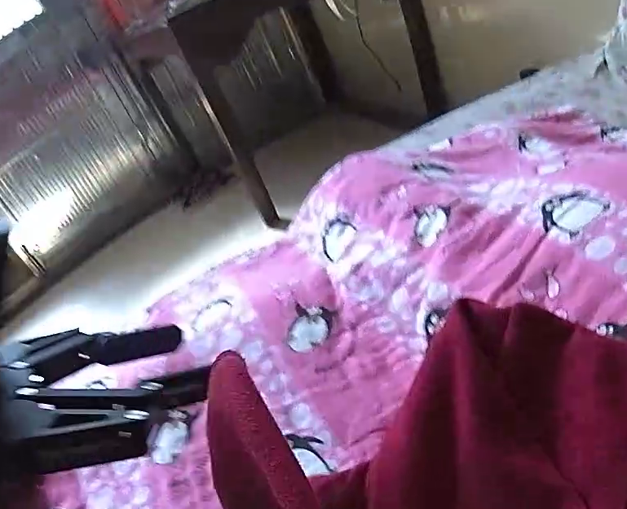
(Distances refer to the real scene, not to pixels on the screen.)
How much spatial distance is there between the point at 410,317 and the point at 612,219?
0.173 meters

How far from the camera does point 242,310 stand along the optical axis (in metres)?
0.441

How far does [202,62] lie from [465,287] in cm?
125.3

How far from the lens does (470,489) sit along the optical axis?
229 mm

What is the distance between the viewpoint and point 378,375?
35.0 centimetres

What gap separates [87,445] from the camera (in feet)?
0.616

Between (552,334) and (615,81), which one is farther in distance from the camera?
(615,81)

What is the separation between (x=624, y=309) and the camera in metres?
0.273

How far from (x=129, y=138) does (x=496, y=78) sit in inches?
64.25

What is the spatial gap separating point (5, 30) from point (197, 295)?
2.118m

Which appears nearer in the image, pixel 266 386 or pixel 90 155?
pixel 266 386

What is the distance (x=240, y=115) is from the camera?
240.9cm

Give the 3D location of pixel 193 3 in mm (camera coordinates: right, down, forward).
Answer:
(-338, -785, 1365)

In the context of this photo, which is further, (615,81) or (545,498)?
(615,81)

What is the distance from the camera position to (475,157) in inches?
21.45

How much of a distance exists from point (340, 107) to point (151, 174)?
39.10 inches

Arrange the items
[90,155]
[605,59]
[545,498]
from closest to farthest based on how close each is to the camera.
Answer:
1. [545,498]
2. [605,59]
3. [90,155]

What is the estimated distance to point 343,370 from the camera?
1.193ft

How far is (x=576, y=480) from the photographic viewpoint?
217 mm

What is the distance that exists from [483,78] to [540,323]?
1577mm

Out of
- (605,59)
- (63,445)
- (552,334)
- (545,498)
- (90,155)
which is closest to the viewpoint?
(63,445)

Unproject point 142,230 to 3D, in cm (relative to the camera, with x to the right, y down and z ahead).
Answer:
(-78.1, -14.1, 224.8)

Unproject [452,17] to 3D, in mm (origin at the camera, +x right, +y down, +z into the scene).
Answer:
(465, -850, 1563)
